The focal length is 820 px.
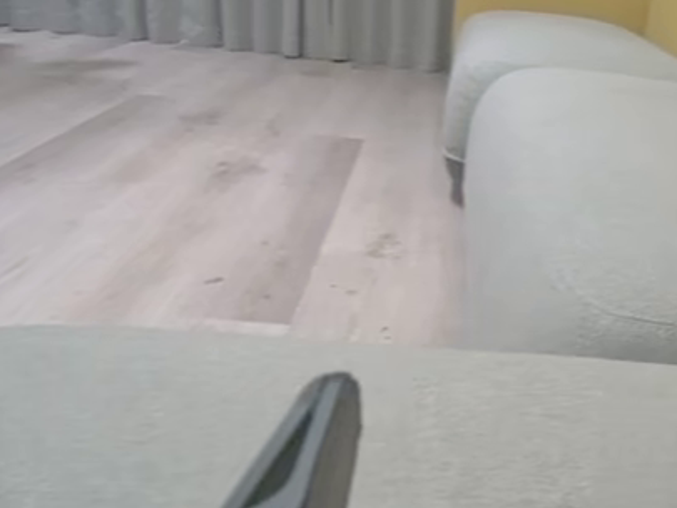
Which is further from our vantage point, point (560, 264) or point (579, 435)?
point (560, 264)

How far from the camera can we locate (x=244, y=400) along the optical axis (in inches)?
14.32

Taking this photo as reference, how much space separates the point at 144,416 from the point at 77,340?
0.329 feet

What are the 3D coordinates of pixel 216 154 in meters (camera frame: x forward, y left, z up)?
(2.121, 0.281, 0.235)

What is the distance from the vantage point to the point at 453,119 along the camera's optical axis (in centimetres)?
181.3

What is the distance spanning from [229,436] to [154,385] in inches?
2.36

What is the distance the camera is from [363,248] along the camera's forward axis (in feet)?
5.181

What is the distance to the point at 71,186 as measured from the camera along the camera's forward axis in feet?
6.007

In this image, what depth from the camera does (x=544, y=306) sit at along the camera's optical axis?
2.035 feet

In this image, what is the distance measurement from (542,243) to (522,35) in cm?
140.7

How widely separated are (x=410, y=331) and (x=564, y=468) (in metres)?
0.950

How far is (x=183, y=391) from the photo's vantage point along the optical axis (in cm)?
37.5

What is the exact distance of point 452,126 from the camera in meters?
1.825

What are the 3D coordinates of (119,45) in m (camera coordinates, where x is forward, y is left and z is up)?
(3.518, 0.820, 0.797)

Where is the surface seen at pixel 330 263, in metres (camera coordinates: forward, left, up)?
(1.504, 0.010, -0.018)

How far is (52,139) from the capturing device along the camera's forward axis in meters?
2.168

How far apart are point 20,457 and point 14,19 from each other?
3724 mm

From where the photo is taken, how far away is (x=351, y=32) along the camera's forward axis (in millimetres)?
3595

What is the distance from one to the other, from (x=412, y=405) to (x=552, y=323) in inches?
10.62
